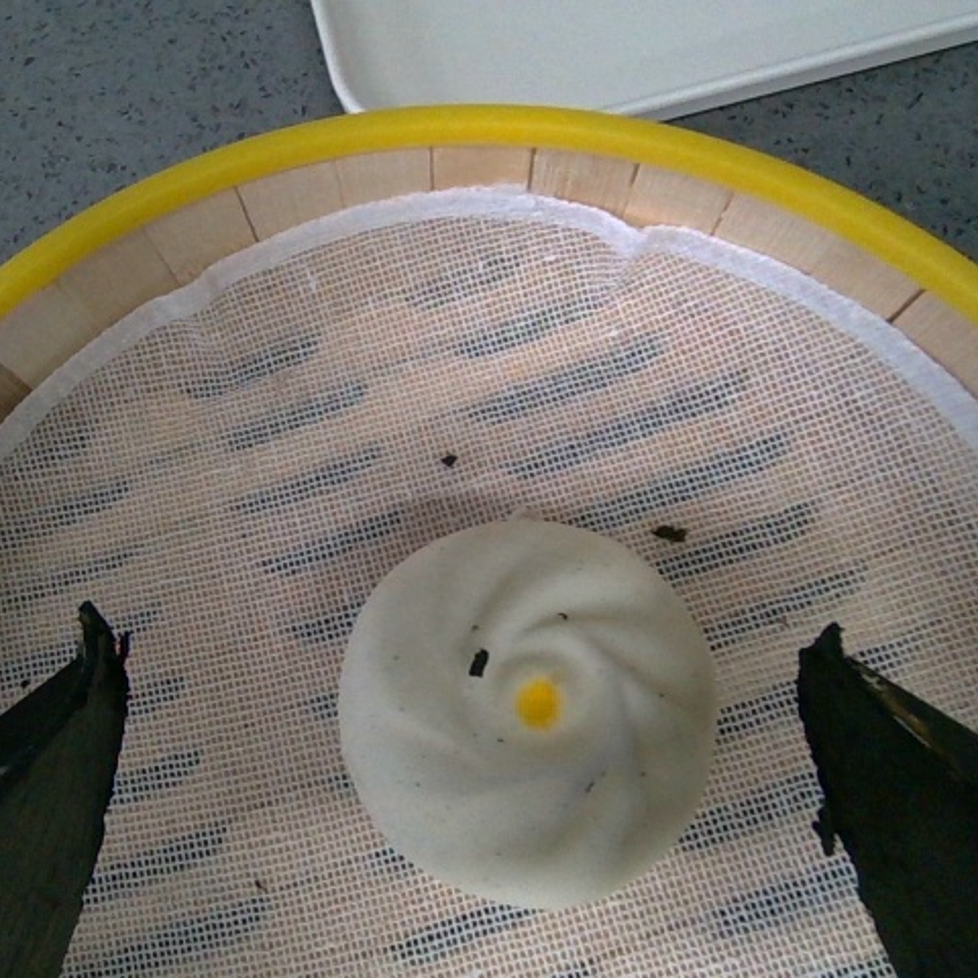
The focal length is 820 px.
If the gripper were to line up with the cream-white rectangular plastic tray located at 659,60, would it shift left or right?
Right.
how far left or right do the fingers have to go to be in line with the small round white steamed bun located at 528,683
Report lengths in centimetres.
Right: 1.1 centimetres.
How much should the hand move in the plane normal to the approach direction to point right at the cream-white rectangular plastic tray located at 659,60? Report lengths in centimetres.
Right: 6.3 centimetres / up: 6.4 centimetres.
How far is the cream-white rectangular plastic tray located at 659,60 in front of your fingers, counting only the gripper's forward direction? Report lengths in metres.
0.160 metres.
